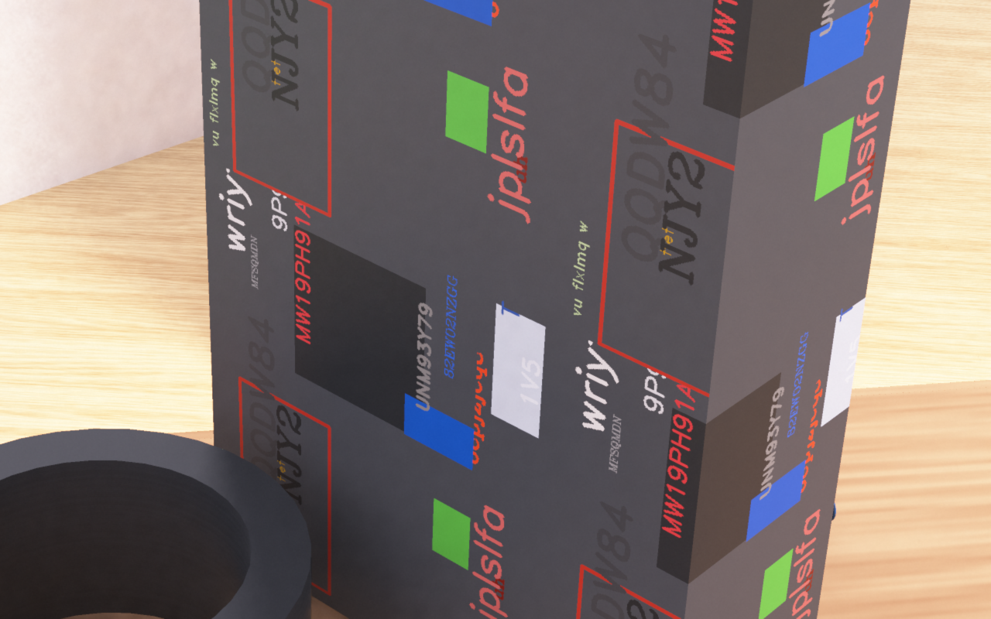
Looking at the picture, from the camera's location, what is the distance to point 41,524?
53.0cm

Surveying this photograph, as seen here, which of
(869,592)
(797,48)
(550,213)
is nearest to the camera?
(797,48)

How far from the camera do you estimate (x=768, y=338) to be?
447 millimetres

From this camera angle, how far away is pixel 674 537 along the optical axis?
0.459 meters

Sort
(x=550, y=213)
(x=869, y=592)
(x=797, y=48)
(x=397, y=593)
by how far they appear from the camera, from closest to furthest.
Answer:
1. (x=797, y=48)
2. (x=550, y=213)
3. (x=397, y=593)
4. (x=869, y=592)

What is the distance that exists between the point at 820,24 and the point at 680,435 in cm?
9.1

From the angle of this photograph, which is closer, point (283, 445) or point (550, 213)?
point (550, 213)

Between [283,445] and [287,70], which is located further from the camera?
[283,445]

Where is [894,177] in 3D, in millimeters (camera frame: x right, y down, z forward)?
(743, -246, 3977)

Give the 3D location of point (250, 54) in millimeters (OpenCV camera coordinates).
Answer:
(-56, -59, 492)

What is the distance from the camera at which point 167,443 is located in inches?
20.97

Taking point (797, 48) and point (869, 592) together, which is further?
point (869, 592)

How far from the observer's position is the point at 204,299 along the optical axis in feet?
11.490

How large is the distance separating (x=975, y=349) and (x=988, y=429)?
9.502ft

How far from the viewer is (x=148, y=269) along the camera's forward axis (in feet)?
11.733

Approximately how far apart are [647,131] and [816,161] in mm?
38

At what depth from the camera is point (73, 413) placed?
3203mm

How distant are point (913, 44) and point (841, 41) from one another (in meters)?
4.196

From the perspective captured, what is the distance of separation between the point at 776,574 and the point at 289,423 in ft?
0.420

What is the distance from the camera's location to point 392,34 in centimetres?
45.8

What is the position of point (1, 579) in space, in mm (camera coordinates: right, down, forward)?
(-123, 67, 530)

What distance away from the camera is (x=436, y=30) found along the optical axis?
1.473 ft

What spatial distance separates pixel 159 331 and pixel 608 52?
3044mm
